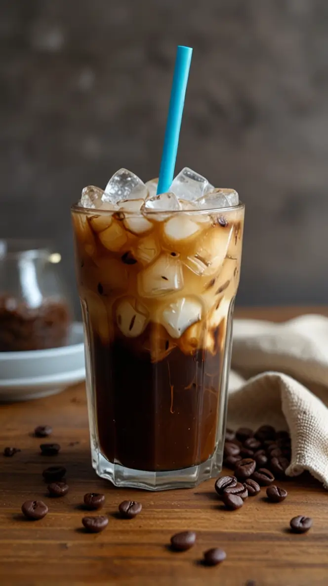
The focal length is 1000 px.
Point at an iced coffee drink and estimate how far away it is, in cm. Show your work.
Location: (158, 325)
Endpoints: (153, 489), (156, 182)
Span in the image = sqrt((156 - 153)**2 + (489 - 182)**2) = 307 px
Physical span ~ 16.0 cm
Depth = focal length * physical span / span in the image = 1000 * 16.0 / 307 = 52.1 cm
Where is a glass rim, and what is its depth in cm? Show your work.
Location: (155, 212)
Endpoints: (72, 211), (244, 207)
Span in the image = sqrt((244 - 72)**2 + (211 - 207)**2) = 172 px
Physical span ~ 8.6 cm
Depth = focal length * physical span / span in the image = 1000 * 8.6 / 172 = 50.0 cm
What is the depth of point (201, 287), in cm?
50.9
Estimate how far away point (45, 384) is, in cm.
66.0
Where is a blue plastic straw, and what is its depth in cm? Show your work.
Location: (174, 119)
Endpoints: (163, 193), (185, 47)
Span in the image = sqrt((185 - 163)**2 + (193 - 47)**2) = 148 px
Physical span ~ 7.4 cm
Depth = focal length * physical span / span in the image = 1000 * 7.4 / 148 = 50.0 cm
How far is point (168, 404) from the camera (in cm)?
52.4
